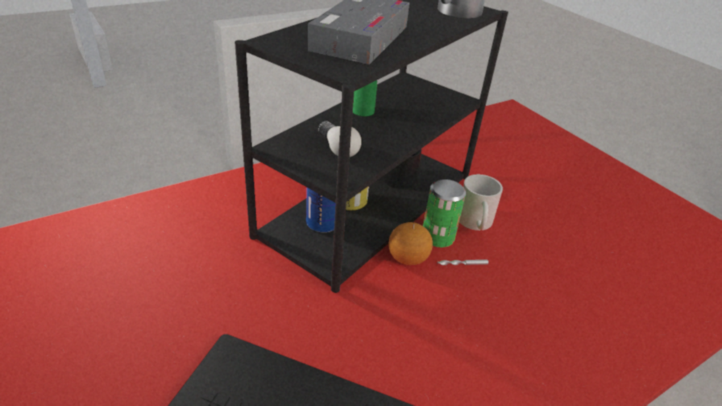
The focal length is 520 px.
In this photo, does the can at (444,212) lie less than 70 centimeters from the point the shot was taken from? True or false? Answer: false
For this photo, is the cylinder at (365,100) or the spot at (343,215) closer to the camera? Answer: the spot at (343,215)
Camera distance of the mug at (479,203) in centimeters? Answer: approximately 102.6 centimeters
How long would a straight line from the cylinder at (365,100) to the spot at (247,143) be in centimeters? Answer: approximately 24.9 centimeters
Let me know whether the spot at (600,241) is farther from the camera than 180 centimeters. True or false? Answer: false
If you stretched a string from the can at (444,212) straight to the spot at (600,241), how long would it be in centimeters? Answer: approximately 36.3 centimeters
I want to know how far the spot at (412,249) is from the camera. I need it in centimeters. Answer: approximately 92.1 centimeters
